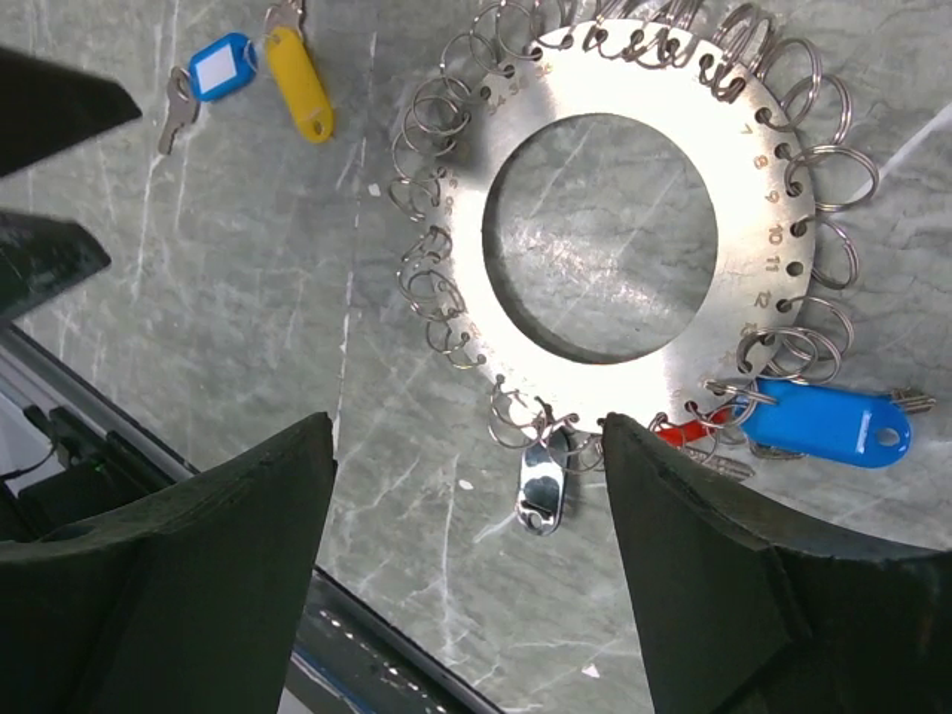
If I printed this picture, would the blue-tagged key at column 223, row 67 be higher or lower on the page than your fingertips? Higher
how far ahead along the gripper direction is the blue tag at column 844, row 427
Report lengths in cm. 1.4 cm
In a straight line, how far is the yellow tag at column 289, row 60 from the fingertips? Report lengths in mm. 194 mm
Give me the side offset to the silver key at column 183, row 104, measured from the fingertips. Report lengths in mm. Left 156 mm
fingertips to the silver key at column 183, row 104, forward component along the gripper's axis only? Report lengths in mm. 213 mm
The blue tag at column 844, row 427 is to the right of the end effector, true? Yes
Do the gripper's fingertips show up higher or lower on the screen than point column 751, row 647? Higher
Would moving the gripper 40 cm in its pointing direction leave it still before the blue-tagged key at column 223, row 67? No
